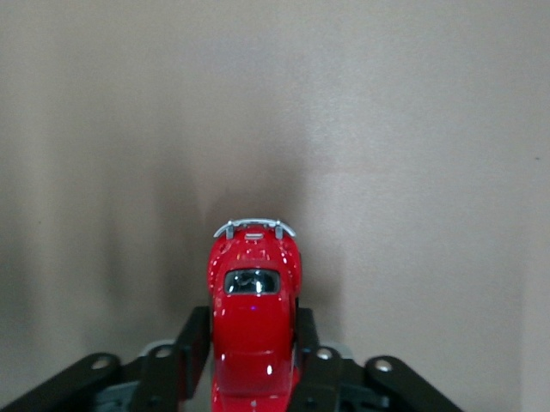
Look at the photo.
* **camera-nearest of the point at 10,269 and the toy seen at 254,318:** toy seen at 254,318
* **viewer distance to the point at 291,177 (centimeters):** 17.3
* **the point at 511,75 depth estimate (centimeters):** 16.9
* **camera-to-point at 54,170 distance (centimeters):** 17.1
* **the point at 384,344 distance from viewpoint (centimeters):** 18.4
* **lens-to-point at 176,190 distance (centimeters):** 17.3
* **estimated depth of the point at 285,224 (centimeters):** 17.2
